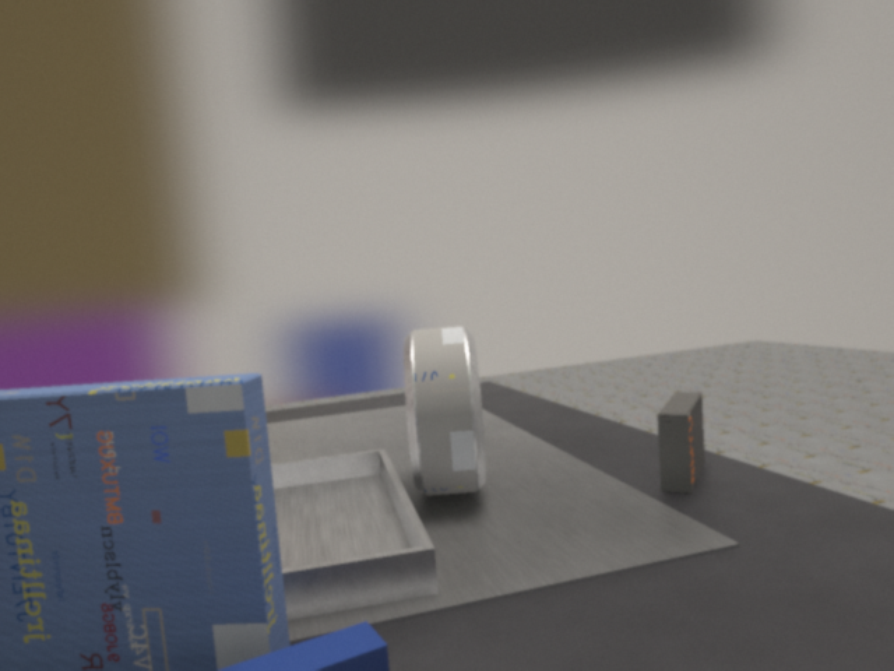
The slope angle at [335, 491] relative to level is 0 degrees.
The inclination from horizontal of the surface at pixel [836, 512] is 0 degrees.
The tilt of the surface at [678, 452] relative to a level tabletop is 90 degrees.
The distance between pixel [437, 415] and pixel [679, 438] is 11.7 centimetres.
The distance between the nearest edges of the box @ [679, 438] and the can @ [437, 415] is 8.5 centimetres.
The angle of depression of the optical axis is 5 degrees.
